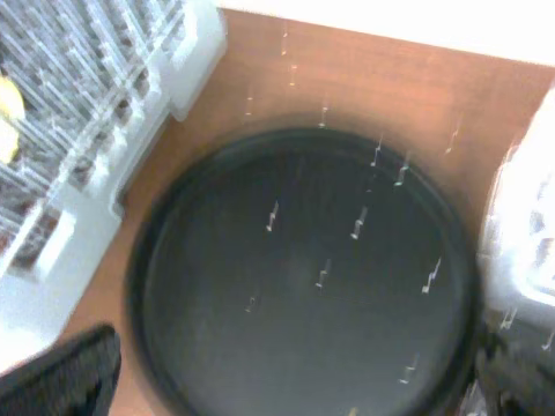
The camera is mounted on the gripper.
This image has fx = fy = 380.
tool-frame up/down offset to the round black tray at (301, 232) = down by 12.6 cm
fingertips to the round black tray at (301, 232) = 31.8 cm
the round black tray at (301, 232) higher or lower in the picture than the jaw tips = higher
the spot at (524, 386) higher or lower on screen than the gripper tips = lower
